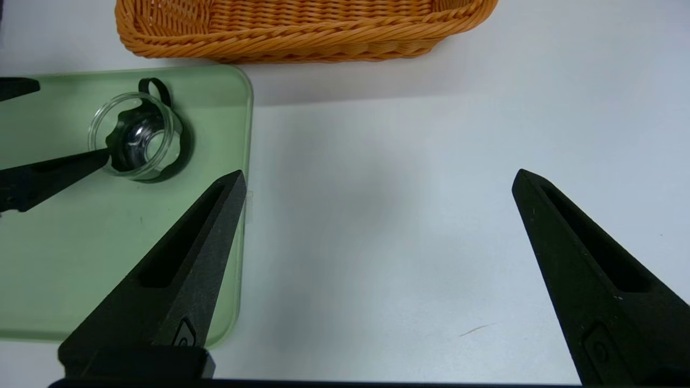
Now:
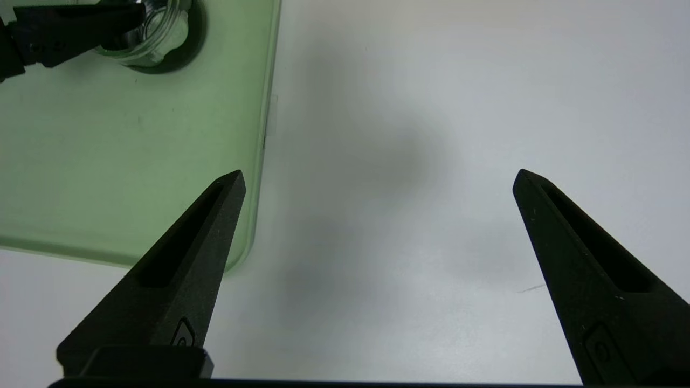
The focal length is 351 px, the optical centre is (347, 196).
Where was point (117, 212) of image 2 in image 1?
hidden
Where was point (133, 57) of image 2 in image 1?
[140, 174]
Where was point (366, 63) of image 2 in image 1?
[321, 160]
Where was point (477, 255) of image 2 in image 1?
[425, 307]
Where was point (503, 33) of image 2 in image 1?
[423, 130]
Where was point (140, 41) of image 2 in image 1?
[143, 160]
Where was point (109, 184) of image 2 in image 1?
[113, 275]
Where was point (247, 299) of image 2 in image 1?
[235, 367]
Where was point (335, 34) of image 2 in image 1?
[295, 140]
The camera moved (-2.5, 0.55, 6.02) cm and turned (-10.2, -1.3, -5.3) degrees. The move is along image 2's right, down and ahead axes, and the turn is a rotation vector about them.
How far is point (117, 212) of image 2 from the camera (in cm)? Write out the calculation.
Match in image 1: hidden, so can't triangulate
Depth ≈ 27.7 cm
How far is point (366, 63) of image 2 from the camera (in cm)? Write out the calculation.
Match in image 1: (321, 160)
Lens distortion: small
With the camera's turn undone = (321, 160) rotated by (10.2, 1.3, 5.3) degrees = (335, 93)
Parallax in x = 335 − 366 = -31 px
Pixels from centre = 335 − 347 = -12 px
Depth = (focal length × move right − pixels from centre × move ahead) ÷ parallax = (351 × (-2.5) − (-12) × 6.02) ÷ (-31) = (-877.5 − (-72.24)) ÷ (-31) = -805.26 ÷ (-31) = 26.0 cm
